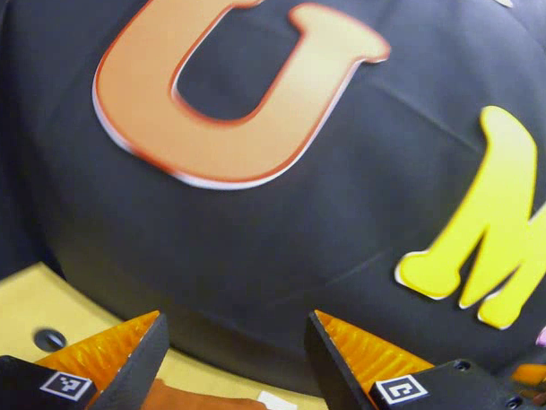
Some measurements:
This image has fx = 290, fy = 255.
> How far is the small white tag at 278,403 from the surface at 207,98? Give it in cm. A rough figure will do. Number only.
62
> Distance of the surface at 291,177 relative to the surface at 382,275? Give it in cm. A rough figure will do. Number only.
19
> Distance of the surface at 417,376 relative to the surface at 134,244? Give it in cm. A rough figure will do. Number only.
35
> closer to camera: the small white tag at 278,403 or the surface at 291,177?
surface at 291,177
> What's the distance from my viewpoint to the surface at 417,376? Give it in cm. A rough figure will do. Number only.
7
> Seen from the camera, which is farther off, the surface at 207,98 or the surface at 281,317?
surface at 281,317
> What is the distance between the surface at 281,317 and the surface at 353,368, measured point to point? Give it in cm. A rough figure will do. Number only.
30
> Which is the closer of the two, the surface at 134,244 or the surface at 353,368?
surface at 353,368
